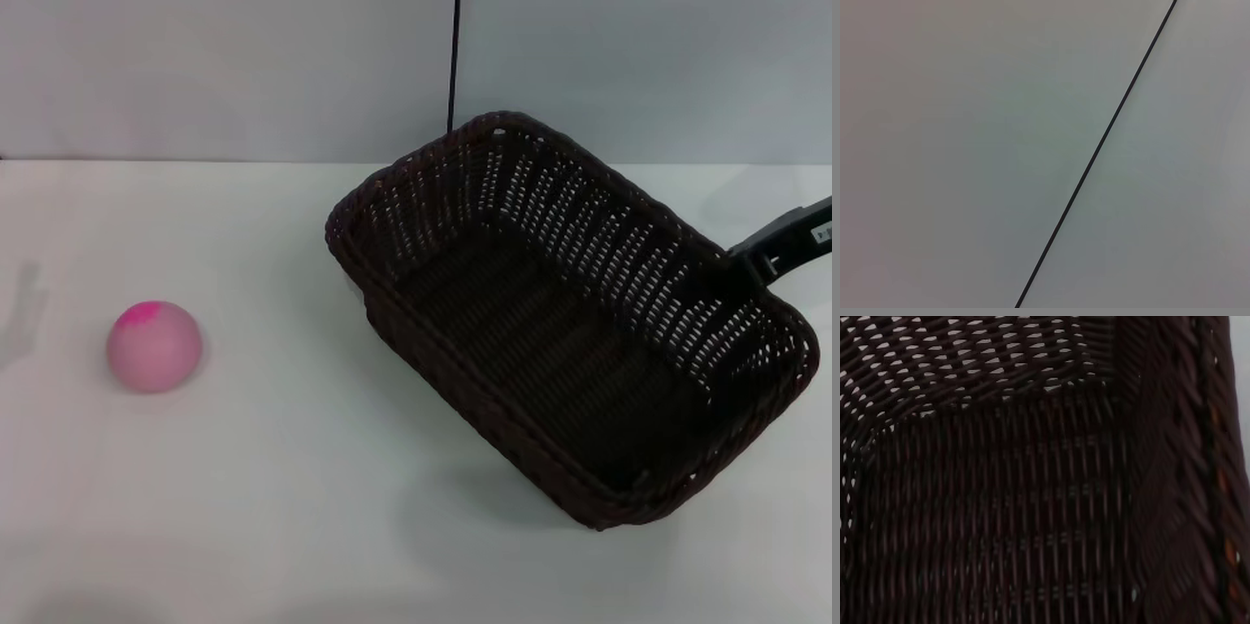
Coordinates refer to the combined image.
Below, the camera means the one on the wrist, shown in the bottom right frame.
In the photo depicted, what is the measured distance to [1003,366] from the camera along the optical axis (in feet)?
1.15

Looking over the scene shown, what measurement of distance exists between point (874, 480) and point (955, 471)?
0.05 m

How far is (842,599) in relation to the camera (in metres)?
0.35

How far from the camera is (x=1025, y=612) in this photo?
31.8 centimetres

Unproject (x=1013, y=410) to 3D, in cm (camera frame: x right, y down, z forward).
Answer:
(-1.7, -3.3, 36.7)

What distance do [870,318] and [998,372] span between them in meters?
0.07

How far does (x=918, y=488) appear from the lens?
1.195 feet

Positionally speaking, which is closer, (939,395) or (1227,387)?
(1227,387)

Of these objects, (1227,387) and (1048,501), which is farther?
(1048,501)

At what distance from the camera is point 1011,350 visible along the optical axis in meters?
0.34

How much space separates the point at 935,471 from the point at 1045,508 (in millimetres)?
68

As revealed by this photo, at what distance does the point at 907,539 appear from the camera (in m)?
0.35

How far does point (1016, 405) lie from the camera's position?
0.37 metres

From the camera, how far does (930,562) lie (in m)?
0.34

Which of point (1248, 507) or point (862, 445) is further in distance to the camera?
point (862, 445)

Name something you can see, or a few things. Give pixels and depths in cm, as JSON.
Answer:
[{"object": "basket", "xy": [984, 509], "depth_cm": 34.8}]

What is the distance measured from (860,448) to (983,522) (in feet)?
0.29

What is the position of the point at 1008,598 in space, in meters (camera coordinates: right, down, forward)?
(-0.017, 0.060, 0.323)
